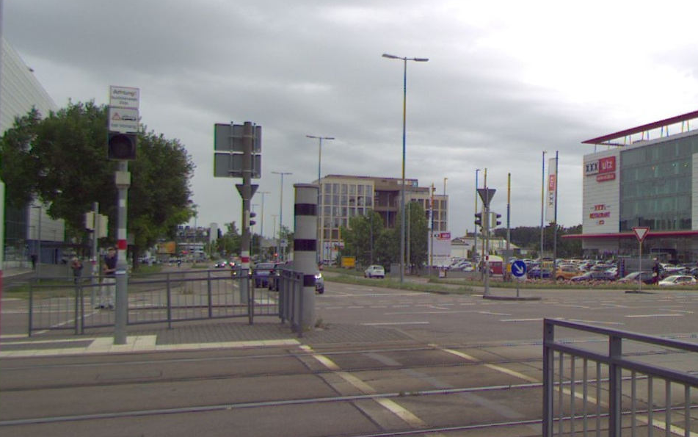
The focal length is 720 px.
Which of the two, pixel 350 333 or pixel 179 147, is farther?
pixel 179 147

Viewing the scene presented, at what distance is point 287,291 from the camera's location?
12.7 m

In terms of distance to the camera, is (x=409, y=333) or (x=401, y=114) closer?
(x=409, y=333)

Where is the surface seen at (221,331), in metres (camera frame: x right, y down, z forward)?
(-2.00, 1.74, 12.00)

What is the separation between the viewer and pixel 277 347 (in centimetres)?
1019

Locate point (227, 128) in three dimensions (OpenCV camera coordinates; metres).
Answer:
(-4.29, -3.14, 27.01)

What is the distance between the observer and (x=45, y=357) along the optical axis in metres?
9.59

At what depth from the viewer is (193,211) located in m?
76.7

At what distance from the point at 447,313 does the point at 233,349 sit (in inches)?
268

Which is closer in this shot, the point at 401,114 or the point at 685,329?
the point at 685,329

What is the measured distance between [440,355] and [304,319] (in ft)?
13.3

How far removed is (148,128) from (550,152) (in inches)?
1233

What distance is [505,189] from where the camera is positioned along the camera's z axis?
6614cm

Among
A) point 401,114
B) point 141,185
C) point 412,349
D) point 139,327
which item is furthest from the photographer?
point 141,185

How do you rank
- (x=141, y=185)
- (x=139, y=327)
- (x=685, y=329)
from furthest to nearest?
(x=141, y=185) → (x=139, y=327) → (x=685, y=329)

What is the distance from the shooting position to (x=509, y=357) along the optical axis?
894 centimetres

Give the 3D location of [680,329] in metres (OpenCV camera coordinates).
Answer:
(5.55, 1.79, 11.50)

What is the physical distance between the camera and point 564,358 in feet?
28.9

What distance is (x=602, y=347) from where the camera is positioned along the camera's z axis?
960 cm

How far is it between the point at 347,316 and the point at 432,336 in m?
4.19

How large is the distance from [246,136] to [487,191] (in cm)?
946

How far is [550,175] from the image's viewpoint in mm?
58805

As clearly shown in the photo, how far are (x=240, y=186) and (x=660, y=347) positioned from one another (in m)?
19.2
